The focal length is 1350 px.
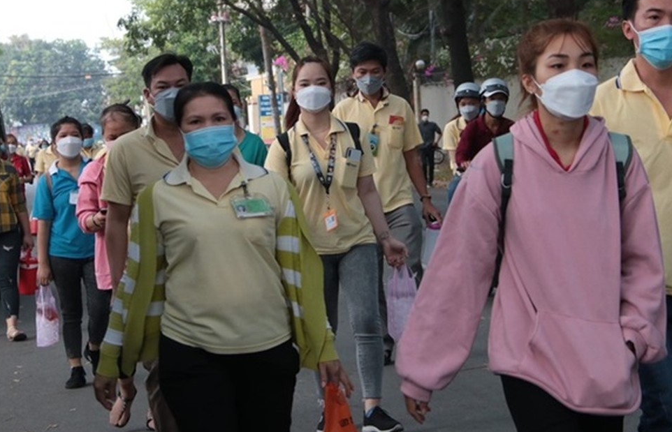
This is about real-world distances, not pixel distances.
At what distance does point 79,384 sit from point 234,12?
33.5m

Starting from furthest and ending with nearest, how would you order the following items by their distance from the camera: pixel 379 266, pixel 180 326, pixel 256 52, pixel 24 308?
pixel 256 52
pixel 24 308
pixel 379 266
pixel 180 326

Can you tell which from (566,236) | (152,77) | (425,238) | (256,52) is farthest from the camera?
(256,52)

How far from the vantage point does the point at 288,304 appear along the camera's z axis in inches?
182

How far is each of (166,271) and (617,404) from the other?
5.61 ft

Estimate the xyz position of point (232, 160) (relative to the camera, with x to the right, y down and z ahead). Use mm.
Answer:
(-359, -192, 4708)

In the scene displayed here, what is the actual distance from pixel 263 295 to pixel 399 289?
8.01 ft

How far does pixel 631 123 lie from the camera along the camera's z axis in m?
4.42

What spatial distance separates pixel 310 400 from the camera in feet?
25.8

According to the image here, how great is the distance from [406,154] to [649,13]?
3.75m

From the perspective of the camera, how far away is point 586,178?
3659mm

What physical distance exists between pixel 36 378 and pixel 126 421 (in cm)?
302

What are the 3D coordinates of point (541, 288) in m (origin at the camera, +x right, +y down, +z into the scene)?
(0.55, 0.20, 3.62)

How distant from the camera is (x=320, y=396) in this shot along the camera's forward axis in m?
6.87

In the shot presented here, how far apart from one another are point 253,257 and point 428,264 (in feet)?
2.49

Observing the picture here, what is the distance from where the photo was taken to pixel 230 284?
4426 millimetres

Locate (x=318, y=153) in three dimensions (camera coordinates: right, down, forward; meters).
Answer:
(-0.08, -0.31, 6.55)

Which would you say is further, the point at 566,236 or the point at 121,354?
the point at 121,354

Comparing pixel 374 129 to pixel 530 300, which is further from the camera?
pixel 374 129

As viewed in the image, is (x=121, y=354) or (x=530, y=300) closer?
(x=530, y=300)

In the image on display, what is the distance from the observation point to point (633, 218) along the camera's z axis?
3.71 meters

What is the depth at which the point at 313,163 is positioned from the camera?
6.52m

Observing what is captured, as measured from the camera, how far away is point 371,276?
661cm
